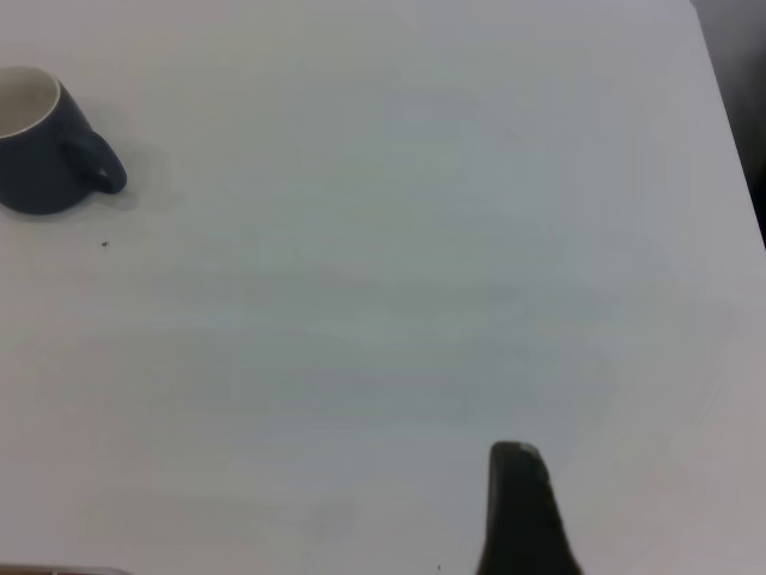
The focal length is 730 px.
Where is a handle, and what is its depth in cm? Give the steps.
Pixel: (91, 156)
Endpoints: (74, 134), (118, 191)
Span in the image = sqrt((118 - 74)^2 + (191 - 134)^2) = 72 px
True span ≈ 5.7 cm
Depth = focal length * true span / span in the image = 730 * 5.7 / 72 = 57.8 cm
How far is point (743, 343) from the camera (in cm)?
51.9
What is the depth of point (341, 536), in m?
0.454
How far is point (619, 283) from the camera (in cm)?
54.7
